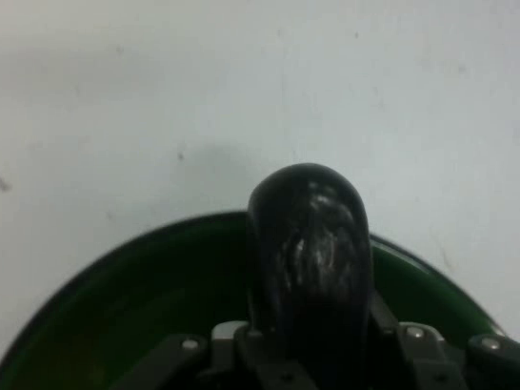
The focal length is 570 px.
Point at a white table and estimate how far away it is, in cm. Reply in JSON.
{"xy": [101, 98], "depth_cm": 27.9}
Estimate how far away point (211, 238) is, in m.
0.248
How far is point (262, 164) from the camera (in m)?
0.271
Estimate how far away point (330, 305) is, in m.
0.148
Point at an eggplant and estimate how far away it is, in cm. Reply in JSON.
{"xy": [311, 258], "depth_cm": 14.9}
